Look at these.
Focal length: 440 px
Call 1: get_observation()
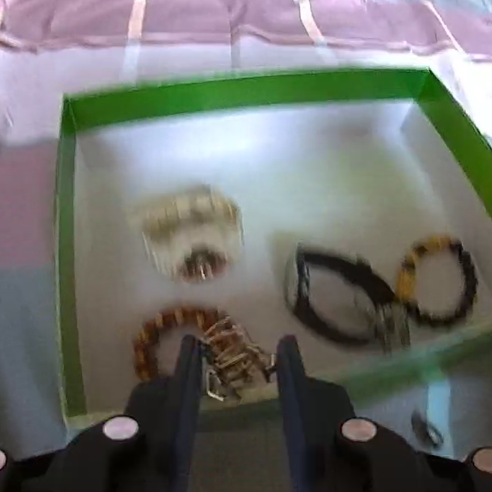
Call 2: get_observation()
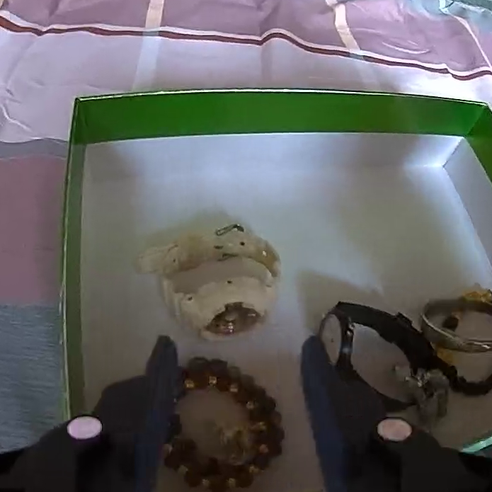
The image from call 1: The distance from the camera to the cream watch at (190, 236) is 24.6 centimeters.
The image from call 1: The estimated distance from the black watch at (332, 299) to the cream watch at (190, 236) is 9.9 centimeters.
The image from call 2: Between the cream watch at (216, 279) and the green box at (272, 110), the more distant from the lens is the green box.
